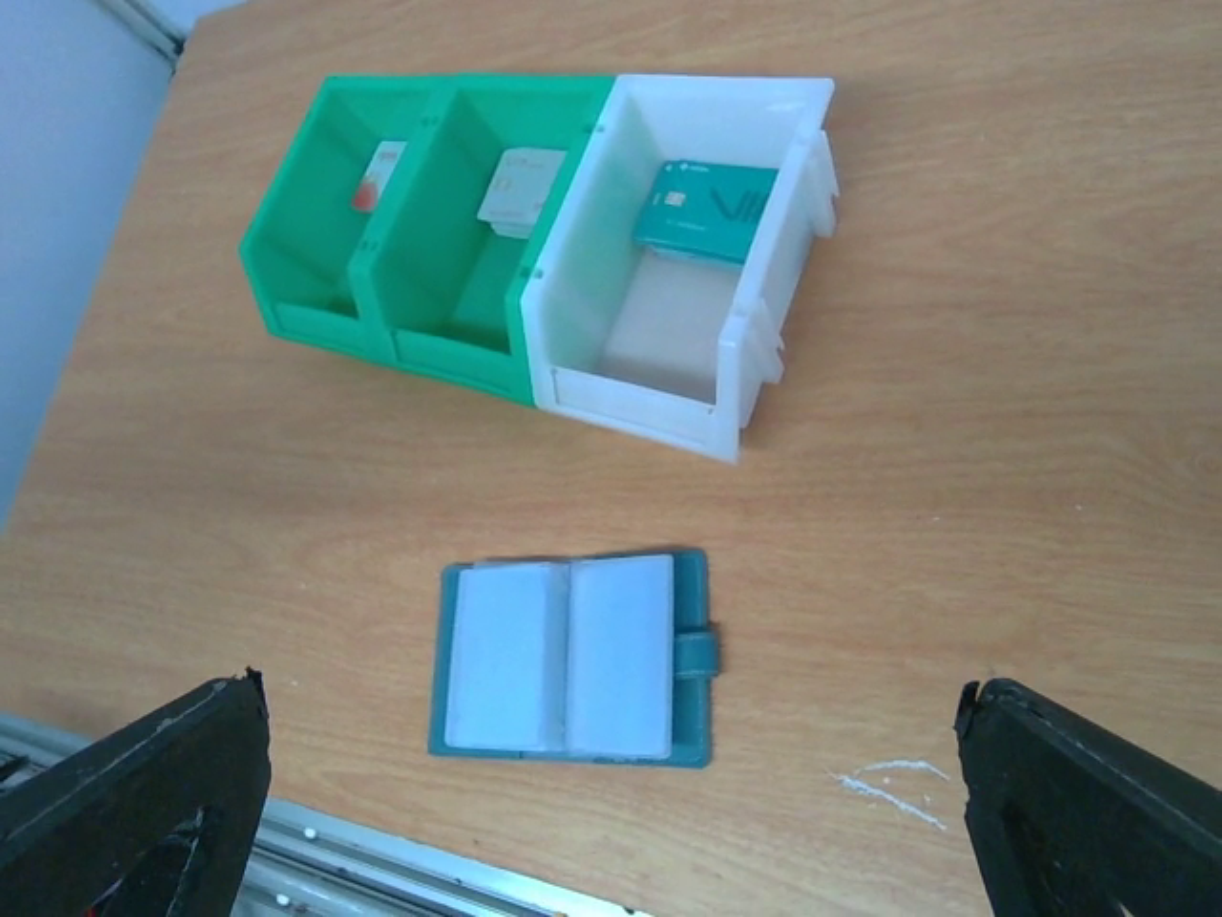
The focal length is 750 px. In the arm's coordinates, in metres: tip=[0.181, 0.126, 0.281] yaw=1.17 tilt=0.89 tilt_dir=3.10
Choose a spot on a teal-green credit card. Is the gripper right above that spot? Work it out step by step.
Teal-green credit card: at (701, 211)
Where the gripper would land: (857, 732)
Gap right in the image ≈ -0.050 m
Gap up in the image ≈ 0.275 m
Image right, in the arm's axes = (cos(yaw), sin(yaw)) = (cos(1.17), sin(1.17)) = (0.390, 0.921)
Image up, in the arm's axes = (-sin(yaw), cos(yaw)) = (-0.921, 0.390)
Move = gap right * image right + gap up * image up = -0.050 * (0.390, 0.921) + 0.275 * (-0.921, 0.390) = (-0.273, 0.061) m
New position = tip + move = (0.181, 0.126) + (-0.273, 0.061) = (-0.092, 0.187) m
Distance to move = sqrt((-0.273)^2 + 0.061^2) = 0.280 m
Lined up (within 0.02 m)? 0.280 >= 0.02, so no
